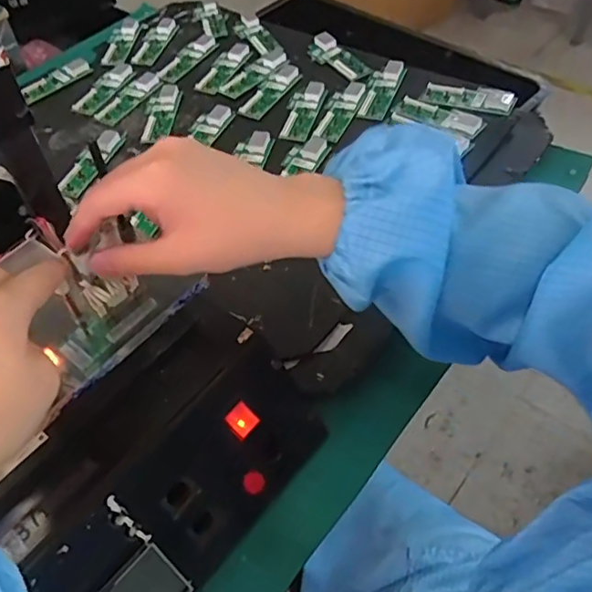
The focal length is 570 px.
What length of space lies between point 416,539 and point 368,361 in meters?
0.228

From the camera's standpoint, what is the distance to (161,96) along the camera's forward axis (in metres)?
0.682

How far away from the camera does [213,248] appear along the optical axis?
1.025 feet

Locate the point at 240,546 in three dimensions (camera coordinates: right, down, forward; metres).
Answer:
(-0.038, 0.173, 0.386)

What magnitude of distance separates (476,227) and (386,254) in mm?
62

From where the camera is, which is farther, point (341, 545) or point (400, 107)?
point (400, 107)

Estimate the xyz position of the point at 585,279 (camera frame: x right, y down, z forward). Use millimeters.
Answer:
(152, -8, 306)

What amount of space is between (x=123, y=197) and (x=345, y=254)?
12.2 cm

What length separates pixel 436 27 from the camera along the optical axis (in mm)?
2409

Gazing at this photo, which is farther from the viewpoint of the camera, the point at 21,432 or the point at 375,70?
the point at 375,70

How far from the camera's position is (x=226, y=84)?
27.53 inches

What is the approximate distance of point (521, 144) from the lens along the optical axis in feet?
1.955

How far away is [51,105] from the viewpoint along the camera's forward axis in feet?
2.266

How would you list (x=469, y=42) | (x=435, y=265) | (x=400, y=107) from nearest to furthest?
(x=435, y=265) → (x=400, y=107) → (x=469, y=42)

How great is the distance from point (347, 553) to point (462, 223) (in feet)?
1.283

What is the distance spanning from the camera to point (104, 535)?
0.325 meters

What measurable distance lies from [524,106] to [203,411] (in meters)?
0.811

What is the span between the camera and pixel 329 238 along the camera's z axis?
1.046ft

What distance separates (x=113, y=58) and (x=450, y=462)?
0.988 m

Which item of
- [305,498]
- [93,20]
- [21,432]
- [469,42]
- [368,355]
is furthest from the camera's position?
[469,42]

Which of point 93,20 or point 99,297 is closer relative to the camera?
point 99,297

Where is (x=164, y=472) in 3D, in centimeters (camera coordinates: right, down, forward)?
(-8.3, 11.2, 35.3)

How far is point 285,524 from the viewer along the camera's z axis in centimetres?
40.0
